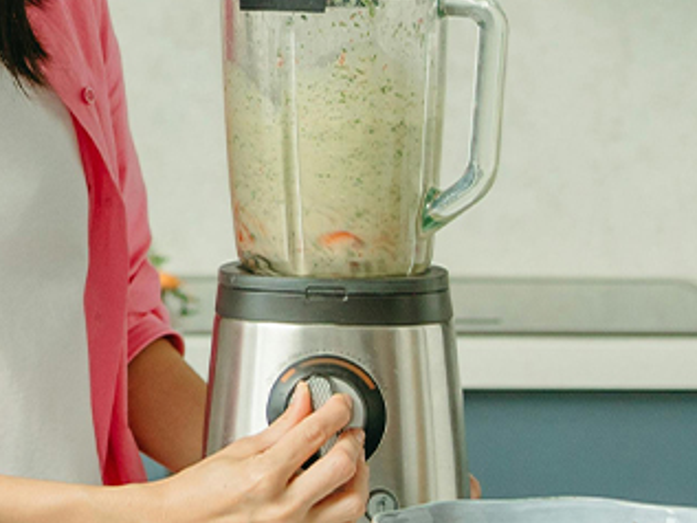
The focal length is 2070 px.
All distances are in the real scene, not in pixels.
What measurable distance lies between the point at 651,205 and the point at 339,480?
67.7 inches

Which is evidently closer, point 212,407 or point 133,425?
point 212,407

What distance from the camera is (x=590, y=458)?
7.51ft

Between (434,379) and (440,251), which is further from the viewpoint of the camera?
(440,251)

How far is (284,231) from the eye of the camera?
1.32 metres

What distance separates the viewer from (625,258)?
287 cm

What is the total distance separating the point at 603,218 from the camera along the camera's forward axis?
2.87 m

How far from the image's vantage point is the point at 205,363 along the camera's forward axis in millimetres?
2305

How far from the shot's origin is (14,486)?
127cm

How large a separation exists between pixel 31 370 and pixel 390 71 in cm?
38

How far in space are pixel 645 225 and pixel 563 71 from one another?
9.4 inches

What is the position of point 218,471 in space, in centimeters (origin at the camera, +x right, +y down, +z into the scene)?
(-8, 12, 120)

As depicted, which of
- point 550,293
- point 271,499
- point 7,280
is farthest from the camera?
point 550,293

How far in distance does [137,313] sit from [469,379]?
0.65 metres

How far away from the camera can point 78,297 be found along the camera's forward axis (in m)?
1.58

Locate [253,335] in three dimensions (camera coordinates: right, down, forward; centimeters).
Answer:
(-6, 4, 126)

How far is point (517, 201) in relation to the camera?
112 inches

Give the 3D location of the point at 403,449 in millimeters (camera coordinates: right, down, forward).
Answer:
(33, 113, 1264)

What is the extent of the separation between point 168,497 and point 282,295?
14 cm

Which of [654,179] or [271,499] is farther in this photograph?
[654,179]

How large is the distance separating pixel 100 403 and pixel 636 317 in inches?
38.0

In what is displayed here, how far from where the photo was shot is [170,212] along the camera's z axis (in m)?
2.80

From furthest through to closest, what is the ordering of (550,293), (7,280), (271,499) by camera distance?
1. (550,293)
2. (7,280)
3. (271,499)
